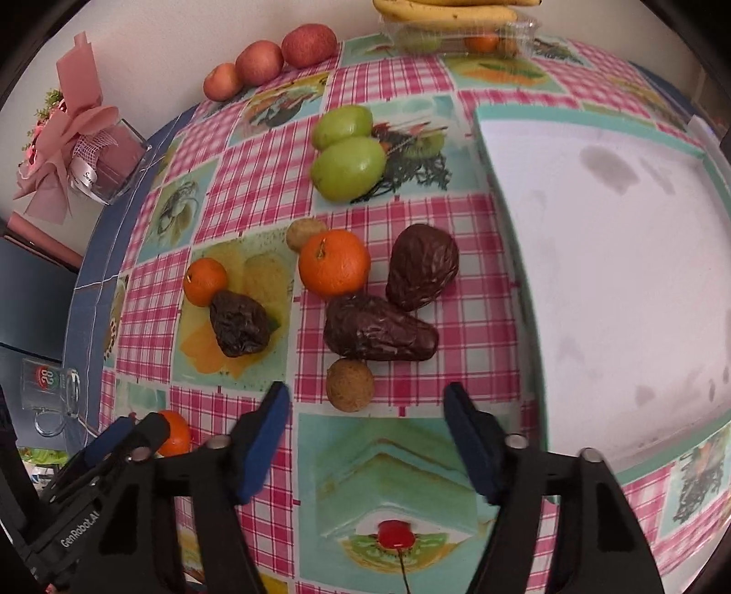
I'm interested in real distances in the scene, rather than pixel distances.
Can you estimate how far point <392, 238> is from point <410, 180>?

4.7cm

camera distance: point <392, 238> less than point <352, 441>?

no

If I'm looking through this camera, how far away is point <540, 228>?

13.6cm

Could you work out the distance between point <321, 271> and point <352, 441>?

8.9cm

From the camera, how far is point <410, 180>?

17.1cm

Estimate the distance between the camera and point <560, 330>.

12.0cm

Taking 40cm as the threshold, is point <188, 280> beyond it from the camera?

no

